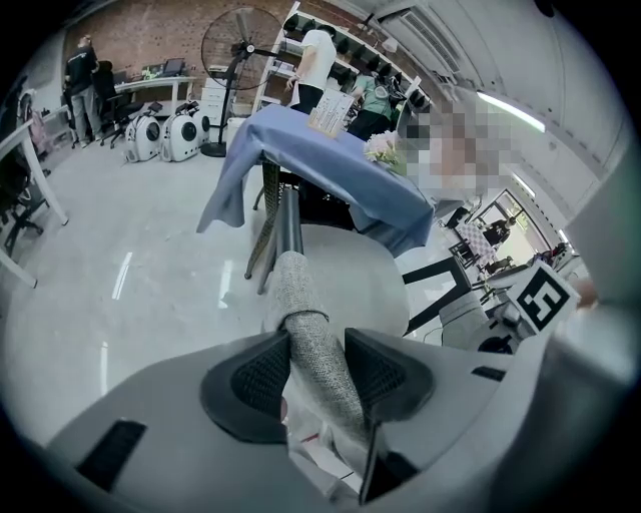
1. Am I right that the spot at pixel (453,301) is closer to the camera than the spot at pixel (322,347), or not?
No
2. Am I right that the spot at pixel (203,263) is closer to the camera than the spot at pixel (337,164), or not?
No
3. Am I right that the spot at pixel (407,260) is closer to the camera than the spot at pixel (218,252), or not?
No
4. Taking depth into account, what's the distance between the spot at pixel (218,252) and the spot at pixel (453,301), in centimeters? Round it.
~98 cm
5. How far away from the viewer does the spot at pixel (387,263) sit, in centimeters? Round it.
~49 cm
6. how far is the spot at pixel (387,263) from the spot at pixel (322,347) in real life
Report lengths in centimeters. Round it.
~47 cm
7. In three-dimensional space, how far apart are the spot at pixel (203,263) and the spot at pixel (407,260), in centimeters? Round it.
~181 cm
